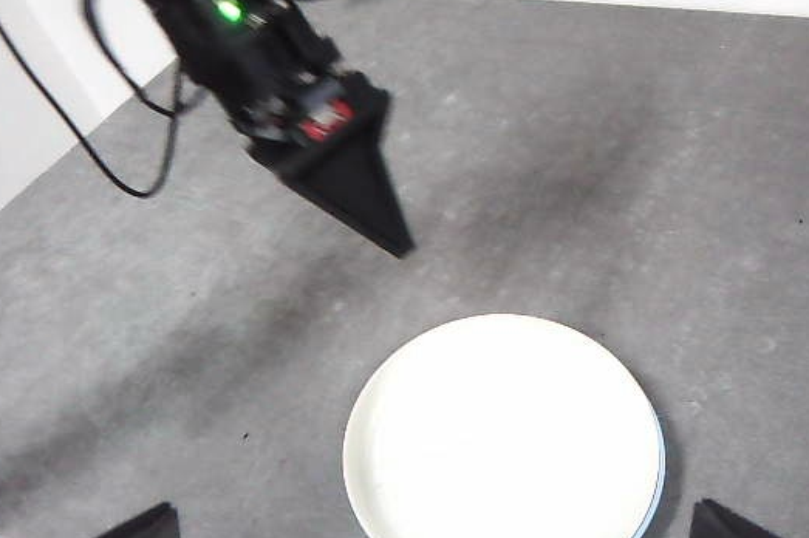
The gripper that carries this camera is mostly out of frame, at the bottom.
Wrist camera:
Operator: What's the approach-axis offset to the white plate at column 498, row 452 from the fingertips?
Robot: 31.3 cm.
Operator: Give me the side offset to the white plate at column 498, row 452, measured from the fingertips.
Robot: Right by 4.3 cm.
